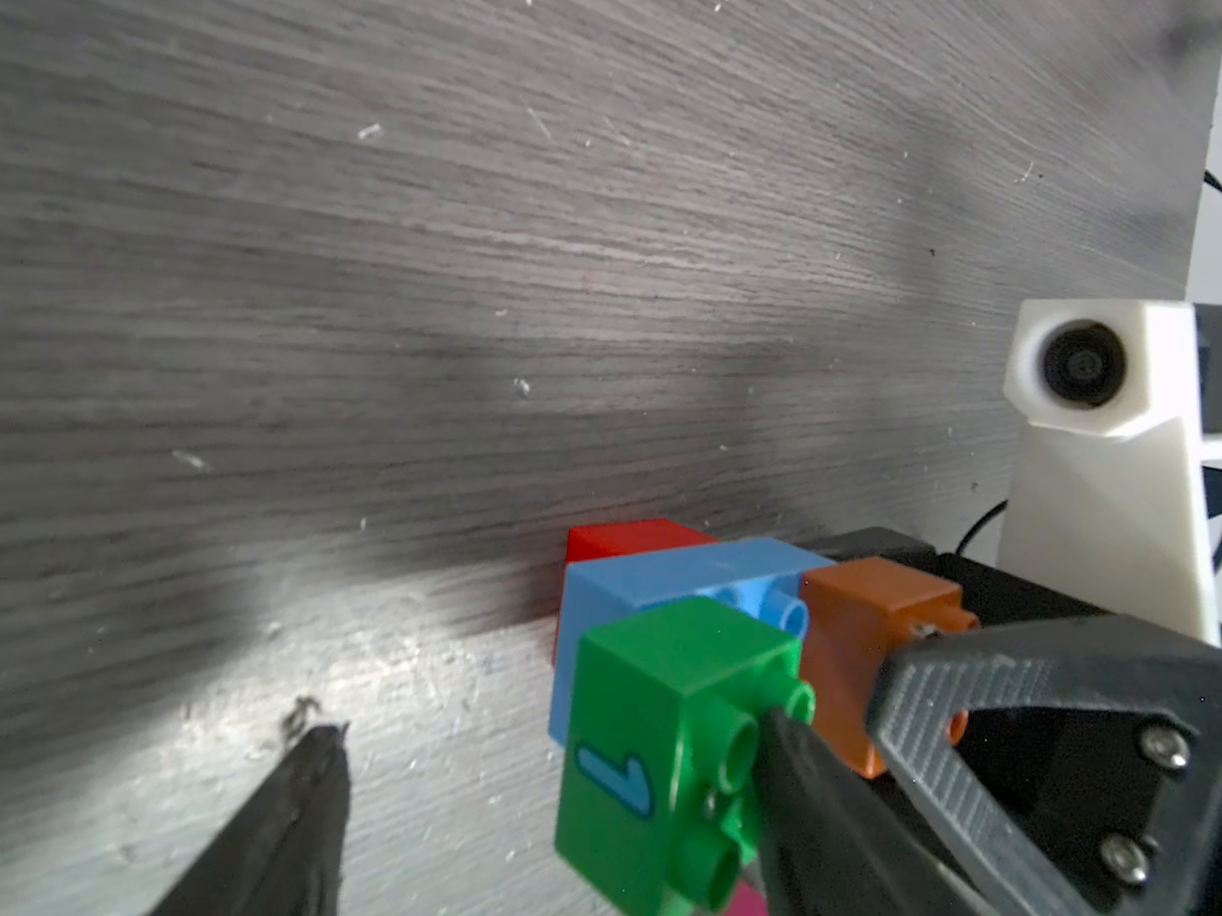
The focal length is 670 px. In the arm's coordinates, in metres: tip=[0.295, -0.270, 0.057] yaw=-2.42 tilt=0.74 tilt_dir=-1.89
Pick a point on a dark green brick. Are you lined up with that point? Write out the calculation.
Dark green brick: pixel (666, 742)
Going straight down, the gripper lands at: (545, 763)
Error right in the picture ≈ 0.004 m
Error up in the picture ≈ 0.012 m
Picture right, in the arm's axes = (cos(yaw), sin(yaw)) = (cos(-2.42), sin(-2.42)) = (-0.751, -0.661)
Picture up, in the arm's axes = (-sin(yaw), cos(yaw)) = (0.661, -0.751)
Move = error right × picture right + error up × picture up = 0.004 × (-0.751, -0.661) + 0.012 × (0.661, -0.751) = (0.005, -0.012) m
Target = tip + move = (0.295, -0.270) + (0.005, -0.012) = (0.300, -0.282) m
Distance to move = √(0.005² + (-0.012)²) = 0.013 m
Lined up (within 0.02 m)? 0.013 < 0.02, so yes
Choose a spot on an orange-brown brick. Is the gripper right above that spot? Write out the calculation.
Orange-brown brick: pixel (862, 638)
Going straight down, the gripper lands at: (545, 763)
Error right in the picture ≈ 0.063 m
Error up in the picture ≈ 0.003 m
Picture right, in the arm's axes = (cos(yaw), sin(yaw)) = (cos(-2.42), sin(-2.42)) = (-0.751, -0.661)
Picture up, in the arm's axes = (-sin(yaw), cos(yaw)) = (0.661, -0.751)
Move = error right × picture right + error up × picture up = 0.063 × (-0.751, -0.661) + 0.003 × (0.661, -0.751) = (-0.045, -0.044) m
Target = tip + move = (0.295, -0.270) + (-0.045, -0.044) = (0.250, -0.314) m
Distance to move = √((-0.045)² + (-0.044)²) = 0.063 m
Lined up (within 0.02 m)? 0.063 ≥ 0.02, so no
